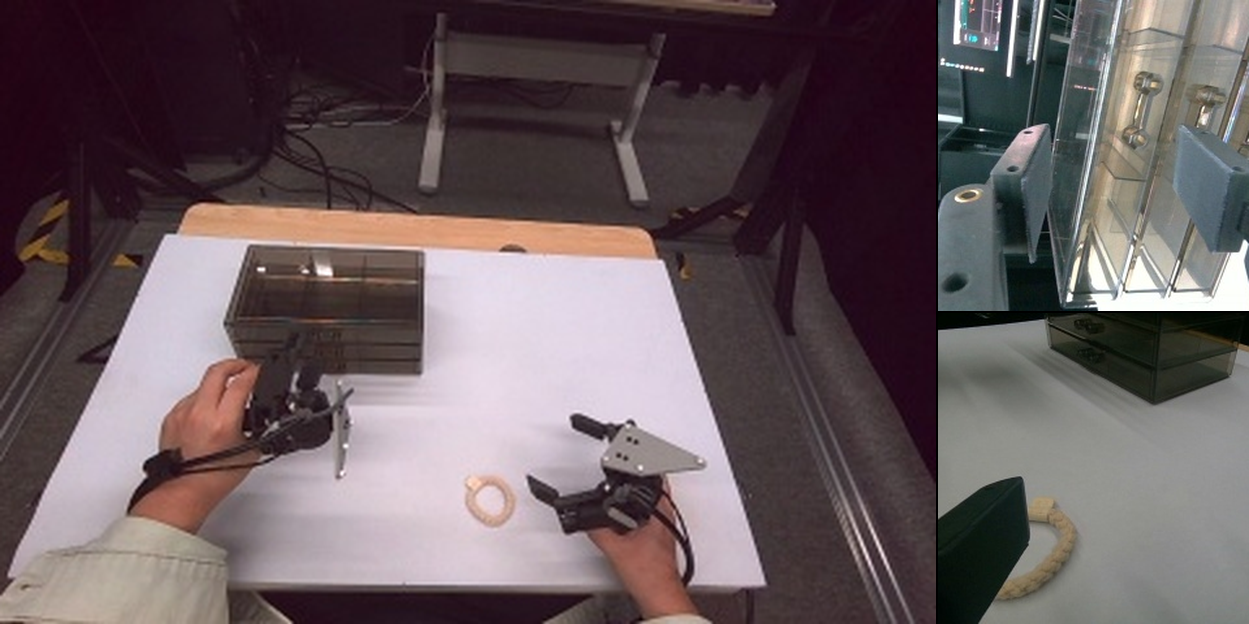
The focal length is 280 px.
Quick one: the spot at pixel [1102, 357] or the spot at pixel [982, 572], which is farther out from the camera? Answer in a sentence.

In terms of distance to the camera, between the spot at pixel [982, 572] and the spot at pixel [1102, 357] the larger belongs to the spot at pixel [1102, 357].

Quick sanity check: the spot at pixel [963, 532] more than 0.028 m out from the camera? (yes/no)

Yes

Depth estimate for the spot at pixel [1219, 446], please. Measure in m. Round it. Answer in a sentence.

As far as I can tell, the spot at pixel [1219, 446] is 0.22 m from the camera.

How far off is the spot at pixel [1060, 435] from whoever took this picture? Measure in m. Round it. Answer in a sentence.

From the viewpoint of this photo, the spot at pixel [1060, 435] is 0.25 m away.

